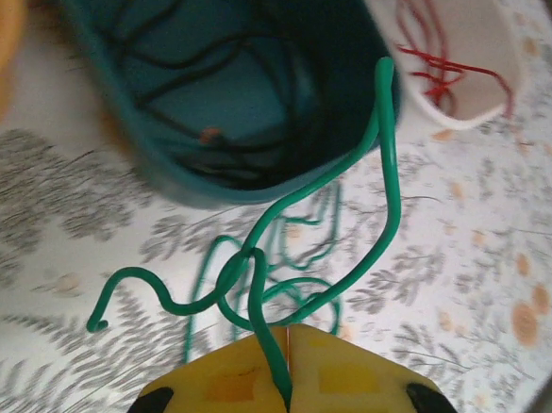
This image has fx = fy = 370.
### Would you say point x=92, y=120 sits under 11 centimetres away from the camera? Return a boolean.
false

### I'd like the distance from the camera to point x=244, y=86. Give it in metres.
0.242 metres

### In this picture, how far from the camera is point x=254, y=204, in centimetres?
15.6 centimetres

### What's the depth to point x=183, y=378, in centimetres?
6.7 centimetres

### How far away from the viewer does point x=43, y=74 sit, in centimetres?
19.0 centimetres

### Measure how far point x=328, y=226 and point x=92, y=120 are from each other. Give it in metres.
0.156 metres

